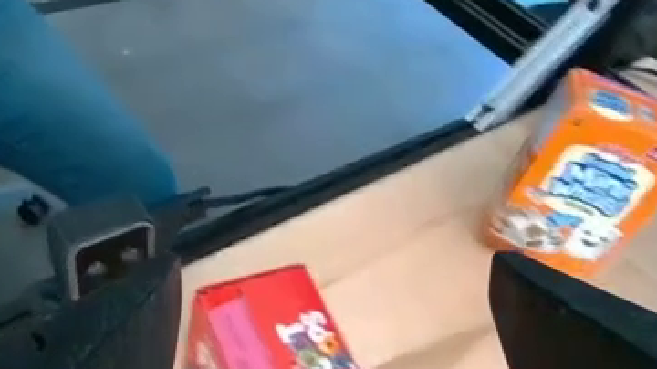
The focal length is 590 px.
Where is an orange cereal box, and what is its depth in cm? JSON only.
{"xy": [610, 156], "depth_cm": 32.4}
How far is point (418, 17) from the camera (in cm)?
229.4
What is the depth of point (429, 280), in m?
0.369
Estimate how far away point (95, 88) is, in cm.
72.6
